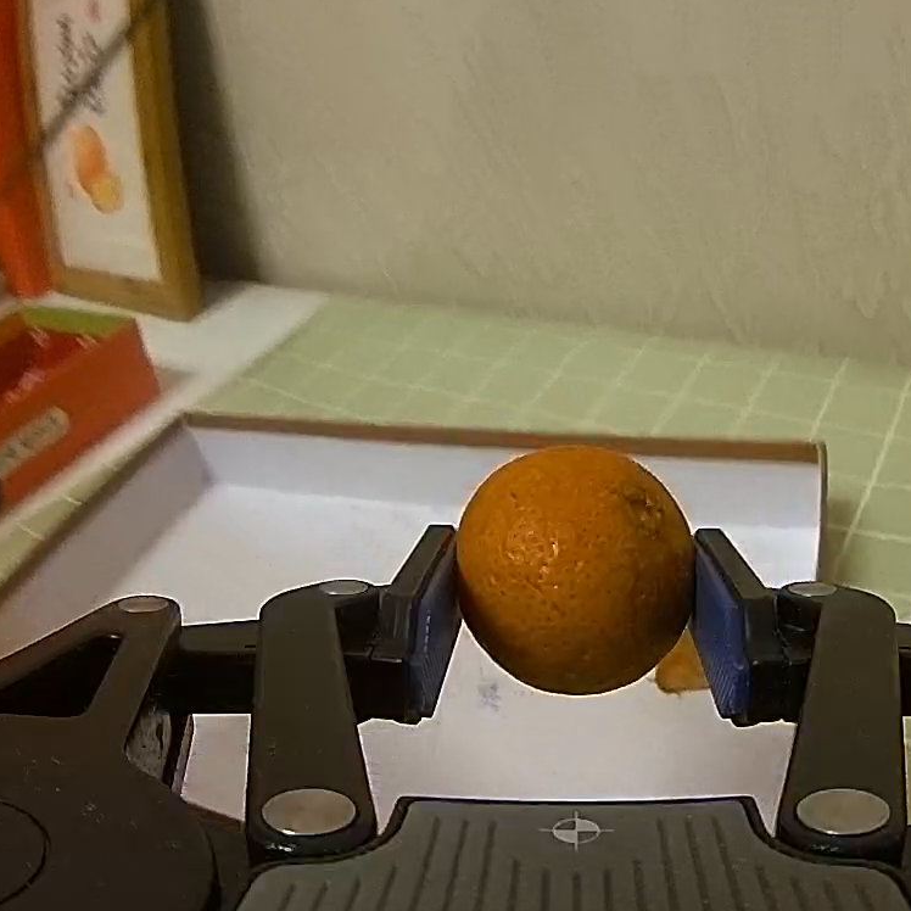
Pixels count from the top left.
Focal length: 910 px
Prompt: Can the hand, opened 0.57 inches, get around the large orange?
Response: Nope

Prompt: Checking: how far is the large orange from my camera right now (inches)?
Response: 4.6 inches

